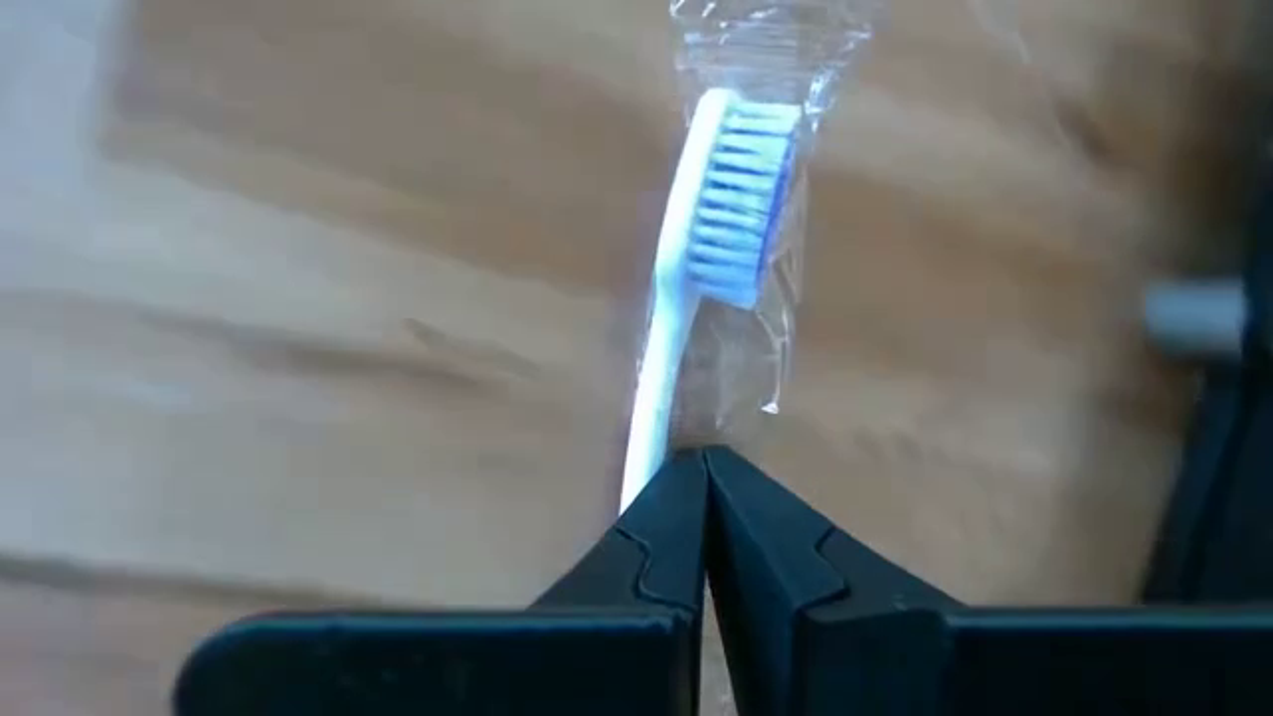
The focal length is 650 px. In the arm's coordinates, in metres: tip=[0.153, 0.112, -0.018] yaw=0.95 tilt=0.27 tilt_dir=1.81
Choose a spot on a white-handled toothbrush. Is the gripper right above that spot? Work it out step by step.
White-handled toothbrush: at (697, 297)
Spot straight below the gripper: (712, 465)
Gap right in the picture ≈ -0.003 m
Gap up in the picture ≈ 0.028 m
Picture right, in the arm's axes = (cos(yaw), sin(yaw)) = (cos(0.95), sin(0.95)) = (0.582, 0.813)
Picture up, in the arm's axes = (-sin(yaw), cos(yaw)) = (-0.813, 0.582)
Move = gap right × picture right + gap up × picture up = -0.003 × (0.582, 0.813) + 0.028 × (-0.813, 0.582) = (-0.025, 0.014) m
Goal = tip + move = (0.153, 0.112) + (-0.025, 0.014) = (0.128, 0.126) m
Length of the move = √((-0.025)² + 0.014²) = 0.029 m
Lined up (within 0.02 m)? 0.029 ≥ 0.02, so no
